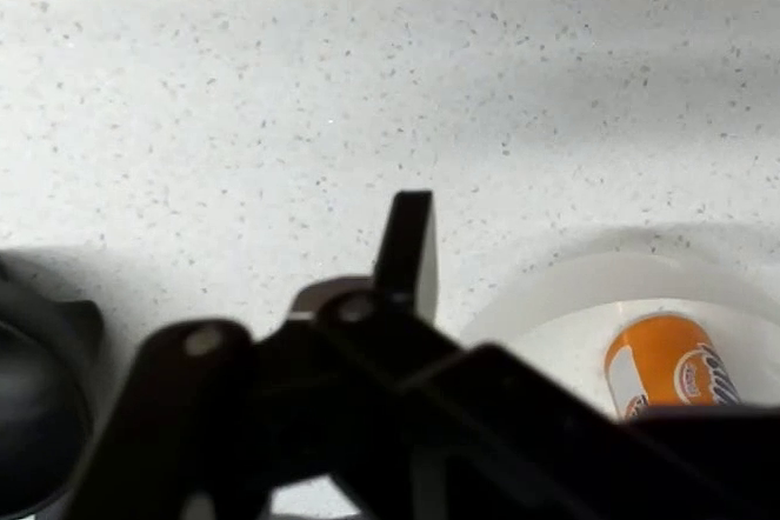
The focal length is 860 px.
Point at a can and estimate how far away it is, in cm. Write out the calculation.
Position in the image: (662, 364)
Opposite edges: (605, 371), (719, 355)
Span in the image = √((719 - 605)² + (371 - 355)²) = 115 px
Real span ≈ 5.5 cm
Depth = focal length × real span / span in the image = 860 × 5.5 / 115 = 41.1 cm
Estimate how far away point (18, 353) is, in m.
0.396
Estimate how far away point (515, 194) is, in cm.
40.2
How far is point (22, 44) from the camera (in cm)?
35.9
